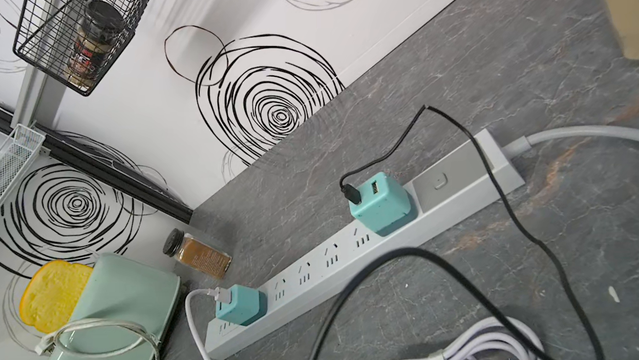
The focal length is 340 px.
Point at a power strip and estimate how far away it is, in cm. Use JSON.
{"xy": [450, 192], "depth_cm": 30.0}
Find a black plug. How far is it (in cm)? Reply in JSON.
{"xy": [352, 192], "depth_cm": 30.6}
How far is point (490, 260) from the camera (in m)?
0.271
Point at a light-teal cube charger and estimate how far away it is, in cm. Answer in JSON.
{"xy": [385, 208], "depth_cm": 30.6}
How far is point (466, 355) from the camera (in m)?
0.241
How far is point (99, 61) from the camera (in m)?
0.458
